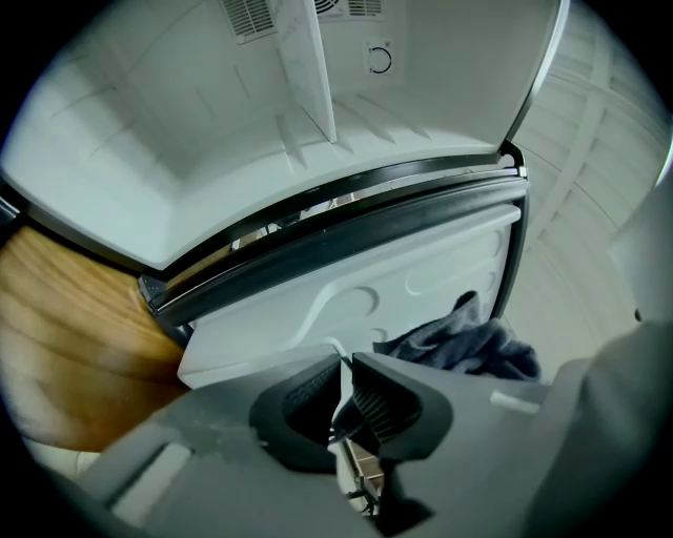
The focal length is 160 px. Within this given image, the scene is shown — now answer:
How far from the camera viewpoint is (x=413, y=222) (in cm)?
10.7

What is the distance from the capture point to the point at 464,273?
0.160m

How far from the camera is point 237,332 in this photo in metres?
0.099

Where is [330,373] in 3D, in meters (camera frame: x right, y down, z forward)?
(-0.007, 0.061, 0.087)

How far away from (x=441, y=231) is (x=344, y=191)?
86 millimetres

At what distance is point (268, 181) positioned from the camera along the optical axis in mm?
114

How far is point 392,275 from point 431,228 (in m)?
0.052

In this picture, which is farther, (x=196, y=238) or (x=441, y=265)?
(x=441, y=265)

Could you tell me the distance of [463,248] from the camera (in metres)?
0.143

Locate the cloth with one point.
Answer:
[468, 343]

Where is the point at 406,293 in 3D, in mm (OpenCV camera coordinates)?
(65, 20, 154)

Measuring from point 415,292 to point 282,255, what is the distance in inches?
5.22

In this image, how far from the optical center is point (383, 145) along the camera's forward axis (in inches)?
4.49

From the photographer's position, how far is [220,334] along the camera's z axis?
0.102m

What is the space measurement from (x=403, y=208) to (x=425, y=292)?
0.325ft

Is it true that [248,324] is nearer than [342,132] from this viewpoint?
Yes

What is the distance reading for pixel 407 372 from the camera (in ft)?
0.229
